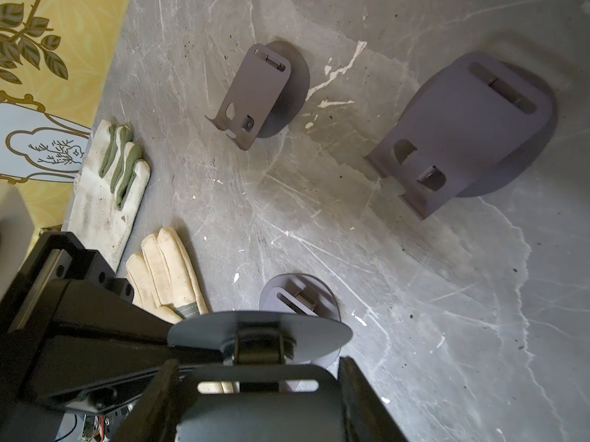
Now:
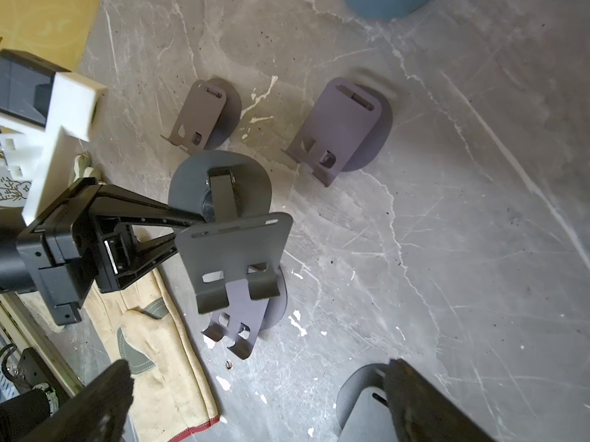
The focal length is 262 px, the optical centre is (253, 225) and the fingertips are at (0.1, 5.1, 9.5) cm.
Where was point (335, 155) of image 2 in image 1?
[445, 174]
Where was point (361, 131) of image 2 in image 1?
[503, 144]
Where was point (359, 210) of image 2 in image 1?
[467, 256]
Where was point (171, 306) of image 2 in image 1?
[205, 313]
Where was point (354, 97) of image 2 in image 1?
[494, 85]
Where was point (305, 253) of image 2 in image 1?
[374, 295]
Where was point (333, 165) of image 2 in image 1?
[440, 189]
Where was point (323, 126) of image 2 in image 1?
[431, 128]
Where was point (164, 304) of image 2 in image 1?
[198, 310]
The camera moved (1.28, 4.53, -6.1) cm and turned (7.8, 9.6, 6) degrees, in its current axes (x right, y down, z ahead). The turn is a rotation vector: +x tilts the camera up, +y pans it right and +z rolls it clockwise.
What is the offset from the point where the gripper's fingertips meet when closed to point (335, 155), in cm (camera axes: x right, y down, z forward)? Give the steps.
In image 1: (445, 174)
Lens distortion: small
Without the rotation = (445, 174) rotated by (-7.8, -9.6, -6) degrees = (378, 198)
Shift in x = 378 − 335 = 43 px
Pixels from centre = 378 − 253 = 125 px
Depth = (focal length × move right − pixels from centre × move ahead) / shift = (262 × 1.28 − 125 × (-6.1)) / 43 = (335.36 − (-762.5)) / 43 = 1097.86 / 43 = 25.5 cm
Right of the camera ≈ 8.0 cm
Down from the camera ≈ -6.4 cm
Offset = (right, down, depth) − fingertips = (8.0, -6.4, 25.5) − (0.1, 5.1, 9.5) = (7.9, -11.5, 16.0) cm
Would closing now pinch that exact spot? no
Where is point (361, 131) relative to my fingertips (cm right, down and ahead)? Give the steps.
In image 1: (503, 144)
Lens distortion: small
Without the rotation = (503, 144) rotated by (-7.8, -9.6, -6) degrees = (417, 170)
Shift in x = 417 − 361 = 56 px
Pixels from centre = 417 − 253 = 164 px
Depth = (focal length × move right − pixels from centre × move ahead) / shift = (262 × 1.28 − 164 × (-6.1)) / 56 = (335.36 − (-1000.4)) / 56 = 1335.76 / 56 = 23.9 cm
Right of the camera ≈ 9.9 cm
Down from the camera ≈ -8.0 cm
Offset = (right, down, depth) − fingertips = (9.9, -8.0, 23.9) − (0.1, 5.1, 9.5) = (9.8, -13.1, 14.4) cm
Would closing now pinch that exact spot? no
